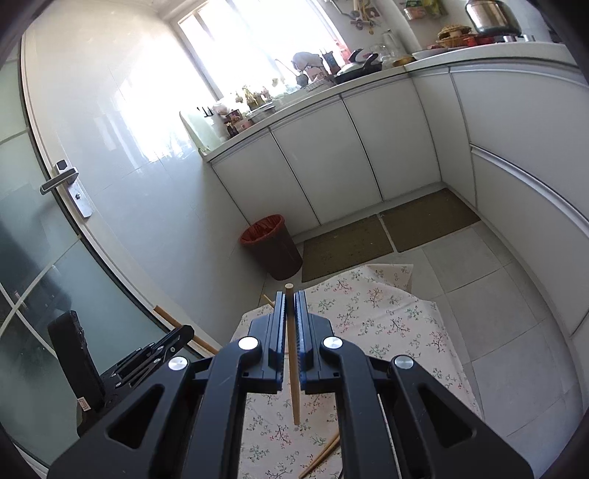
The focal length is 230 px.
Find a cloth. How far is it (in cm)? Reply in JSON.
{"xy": [387, 324], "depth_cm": 48.1}
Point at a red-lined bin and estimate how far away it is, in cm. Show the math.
Pixel: (271, 245)
Edges: (255, 258), (292, 240)
Span in pixels = sqrt((292 - 255)^2 + (258 - 240)^2) = 41 px
Physical span: about 22.2 cm
Distance = focal length * physical span / span in pixels = 230 * 22.2 / 41 = 124.5 cm
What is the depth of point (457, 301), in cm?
64.3
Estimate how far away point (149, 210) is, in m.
0.727
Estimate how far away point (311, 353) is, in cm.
7.7
